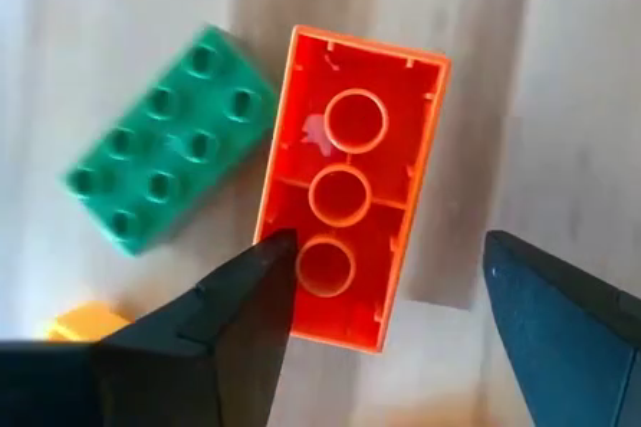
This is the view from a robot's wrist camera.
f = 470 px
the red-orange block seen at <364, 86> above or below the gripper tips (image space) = Above.
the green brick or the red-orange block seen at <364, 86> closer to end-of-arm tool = The red-orange block.
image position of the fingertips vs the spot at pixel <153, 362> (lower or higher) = Higher.
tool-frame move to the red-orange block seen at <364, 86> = Left: 0.8 cm, up: 3.7 cm, forward: 1.1 cm.
